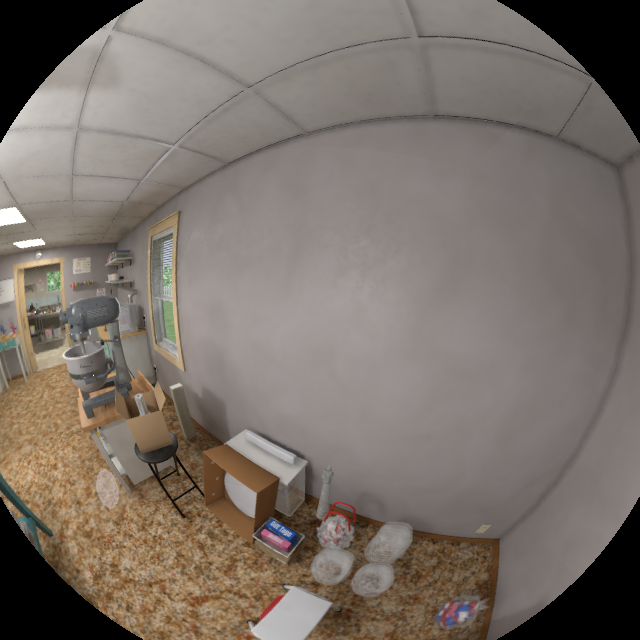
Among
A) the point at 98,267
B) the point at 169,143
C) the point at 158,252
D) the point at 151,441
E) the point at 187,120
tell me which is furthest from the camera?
the point at 98,267

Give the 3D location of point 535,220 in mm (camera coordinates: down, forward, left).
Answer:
(-367, 470, -794)

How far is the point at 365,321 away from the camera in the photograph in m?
0.882

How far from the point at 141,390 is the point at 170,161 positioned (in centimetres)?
165.4

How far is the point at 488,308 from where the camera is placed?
0.635 m

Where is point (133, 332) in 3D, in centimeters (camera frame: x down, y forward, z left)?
(16.2, 213.0, 241.4)

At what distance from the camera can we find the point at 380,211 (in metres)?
0.769

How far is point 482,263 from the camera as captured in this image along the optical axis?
62.0cm

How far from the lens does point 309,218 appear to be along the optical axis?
36.27 inches

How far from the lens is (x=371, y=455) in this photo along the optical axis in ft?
3.186

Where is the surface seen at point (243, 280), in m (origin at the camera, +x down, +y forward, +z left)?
(-0.224, 1.182, 0.433)

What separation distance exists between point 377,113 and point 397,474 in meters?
1.728

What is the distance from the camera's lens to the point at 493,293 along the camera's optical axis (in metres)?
0.617

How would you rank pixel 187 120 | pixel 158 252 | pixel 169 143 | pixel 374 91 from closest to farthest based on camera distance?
pixel 374 91 < pixel 187 120 < pixel 169 143 < pixel 158 252

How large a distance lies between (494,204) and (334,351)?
2.987 ft

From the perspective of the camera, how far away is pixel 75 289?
2370 millimetres

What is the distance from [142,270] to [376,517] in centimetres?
348.6

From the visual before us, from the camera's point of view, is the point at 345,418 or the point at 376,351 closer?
the point at 376,351

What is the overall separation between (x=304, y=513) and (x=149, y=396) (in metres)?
1.361

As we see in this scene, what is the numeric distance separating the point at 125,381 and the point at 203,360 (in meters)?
0.673

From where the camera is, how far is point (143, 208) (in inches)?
64.27

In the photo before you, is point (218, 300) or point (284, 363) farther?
point (218, 300)
